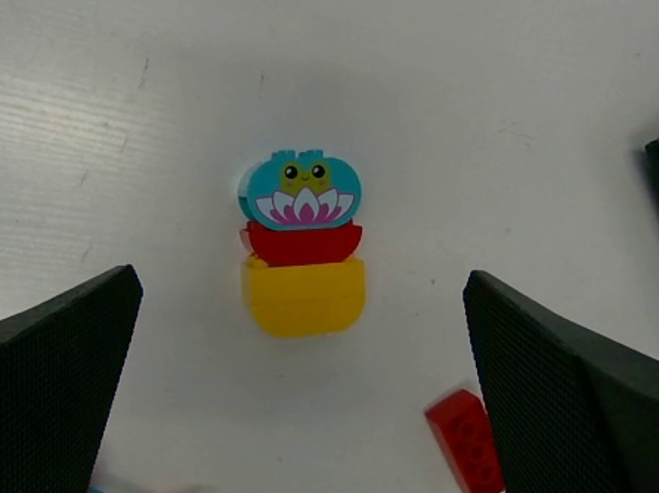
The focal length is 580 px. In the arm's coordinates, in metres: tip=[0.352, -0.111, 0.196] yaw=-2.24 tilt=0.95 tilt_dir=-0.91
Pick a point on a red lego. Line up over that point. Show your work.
Red lego: pixel (460, 421)
Spot straight below the gripper: (212, 249)
Gap right in the image ~ 0.151 m
Gap up in the image ~ -0.107 m
Image right, in the arm's axes = (cos(yaw), sin(yaw)) = (cos(-2.24), sin(-2.24)) = (-0.620, -0.784)
Image up, in the arm's axes = (-sin(yaw), cos(yaw)) = (0.784, -0.620)
Move = gap right * image right + gap up * image up = 0.151 * (-0.620, -0.784) + (-0.107) * (0.784, -0.620) = (-0.178, -0.052) m
Goal = tip + move = (0.352, -0.111) + (-0.178, -0.052) = (0.174, -0.163) m
Length of the move = sqrt((-0.178)**2 + (-0.052)**2) = 0.185 m
Already lined up (within 0.02 m)? 0.185 >= 0.02, so no
